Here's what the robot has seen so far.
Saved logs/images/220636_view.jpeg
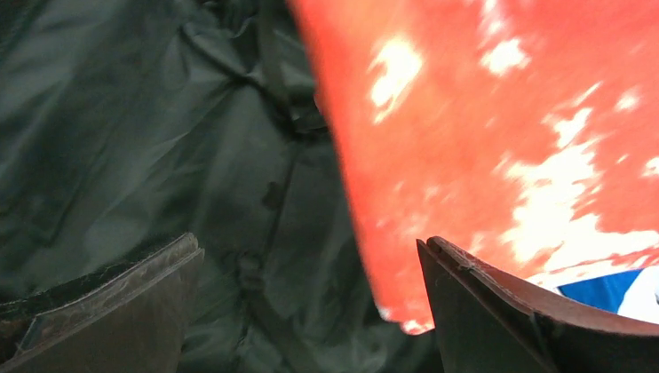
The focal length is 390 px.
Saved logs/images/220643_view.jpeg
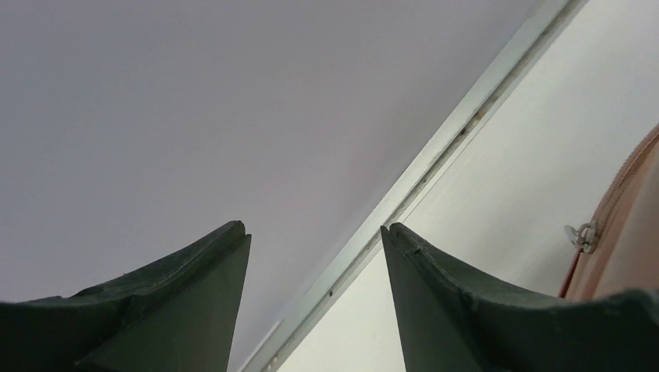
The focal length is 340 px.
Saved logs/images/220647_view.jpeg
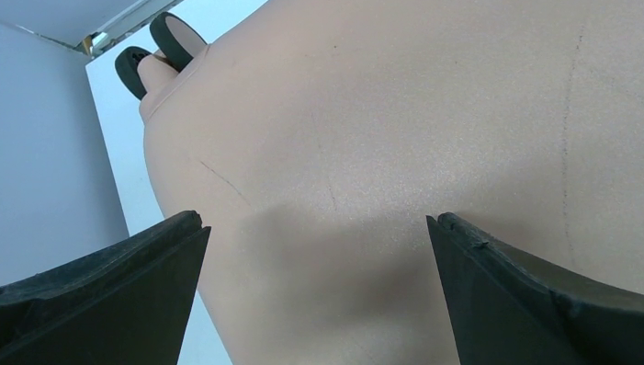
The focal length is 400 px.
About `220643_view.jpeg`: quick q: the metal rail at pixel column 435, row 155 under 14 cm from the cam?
No

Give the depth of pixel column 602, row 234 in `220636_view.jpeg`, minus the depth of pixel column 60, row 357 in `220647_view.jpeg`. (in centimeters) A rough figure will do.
12 cm

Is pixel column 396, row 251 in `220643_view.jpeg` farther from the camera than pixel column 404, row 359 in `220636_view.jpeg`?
No

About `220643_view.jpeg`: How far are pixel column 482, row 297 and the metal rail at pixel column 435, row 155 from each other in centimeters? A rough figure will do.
About 29 cm

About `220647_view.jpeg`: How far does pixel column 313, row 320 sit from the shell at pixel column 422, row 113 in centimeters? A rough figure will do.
About 10 cm

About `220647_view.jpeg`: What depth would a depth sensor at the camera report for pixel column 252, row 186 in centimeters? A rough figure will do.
About 19 cm

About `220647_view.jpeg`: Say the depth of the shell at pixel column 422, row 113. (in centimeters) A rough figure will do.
About 16 cm

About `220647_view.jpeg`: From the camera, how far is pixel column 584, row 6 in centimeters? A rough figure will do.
About 14 cm

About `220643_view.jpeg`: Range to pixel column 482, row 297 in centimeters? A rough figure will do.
About 7 cm

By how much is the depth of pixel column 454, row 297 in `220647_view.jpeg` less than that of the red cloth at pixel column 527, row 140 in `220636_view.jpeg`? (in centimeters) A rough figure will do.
4 cm

